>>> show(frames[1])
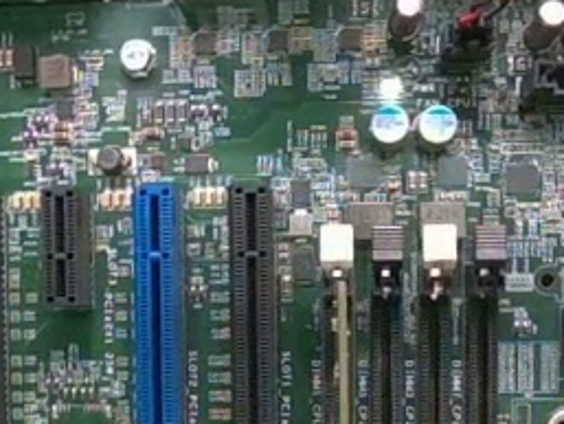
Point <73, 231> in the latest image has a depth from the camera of 191 mm.
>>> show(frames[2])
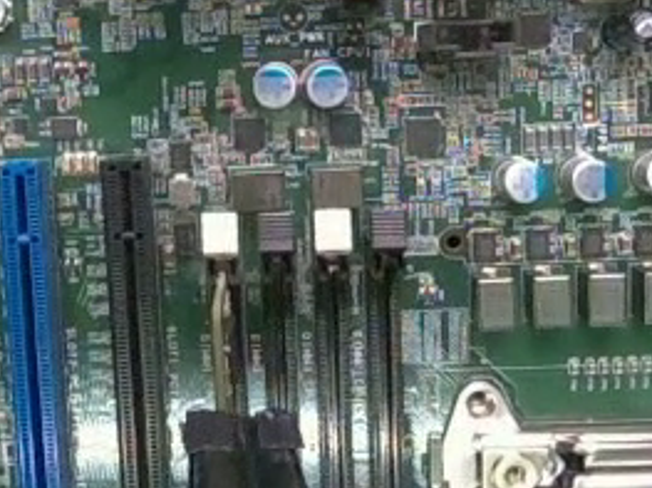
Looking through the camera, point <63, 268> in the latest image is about 196 mm away.
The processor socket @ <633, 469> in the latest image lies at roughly 208 mm from the camera.
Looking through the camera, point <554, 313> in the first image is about 186 mm away.
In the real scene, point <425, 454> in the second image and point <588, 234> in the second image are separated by 55 mm, point to point.
